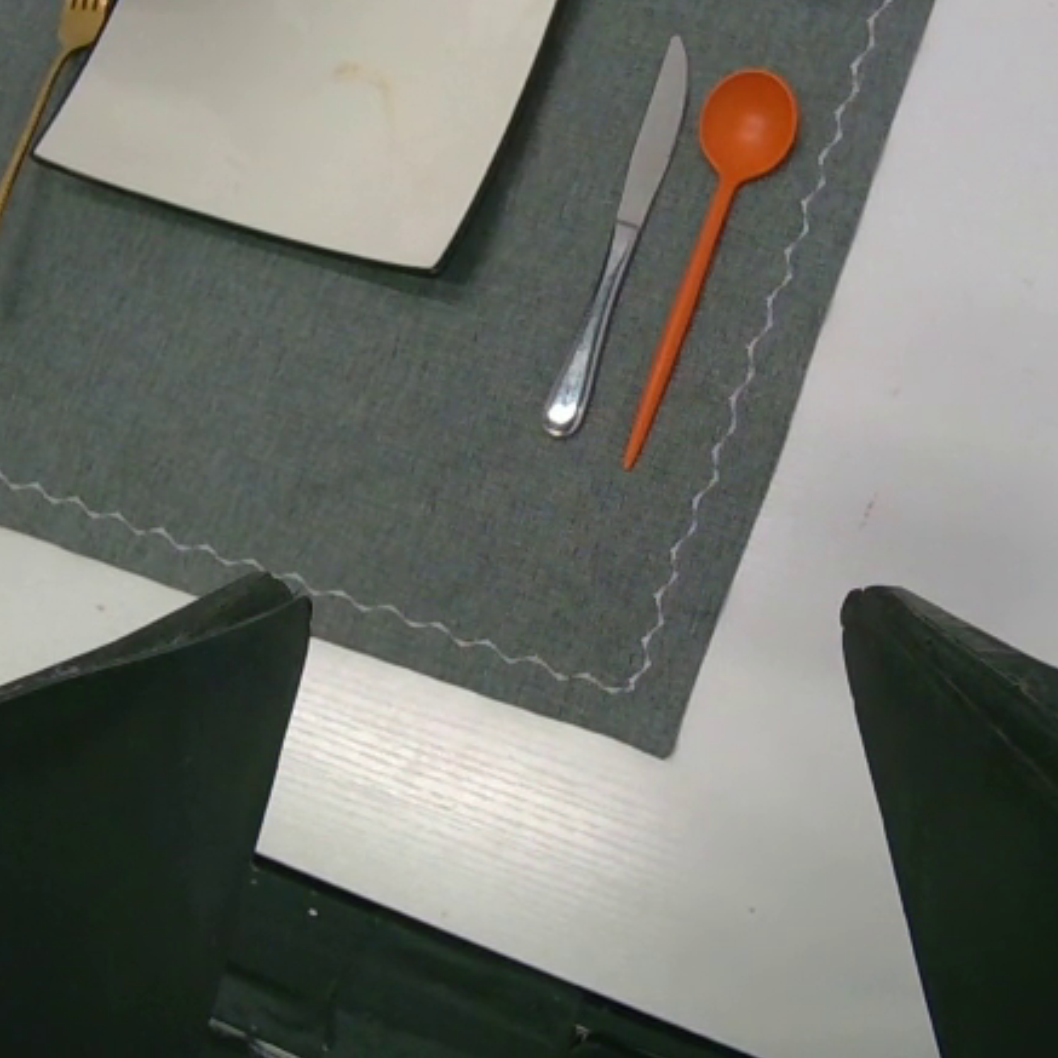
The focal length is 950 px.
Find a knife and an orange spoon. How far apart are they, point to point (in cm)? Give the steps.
Knife: pixel (667, 107), depth ≈ 41.4 cm
Orange spoon: pixel (751, 107), depth ≈ 39.9 cm
Gap in the image plane ≈ 3.5 cm
Depth gap = 41.4 - 39.9 = 1.5 cm
Distance = √(gap in the image plane² + depth gap²) = √(3.5² + 1.5²) = 3.8 cm
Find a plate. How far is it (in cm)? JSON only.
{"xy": [306, 76], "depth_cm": 43.6}
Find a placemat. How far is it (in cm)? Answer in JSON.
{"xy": [170, 395], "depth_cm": 42.8}
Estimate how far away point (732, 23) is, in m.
0.42
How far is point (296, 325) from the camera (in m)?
0.42
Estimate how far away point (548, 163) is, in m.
0.42
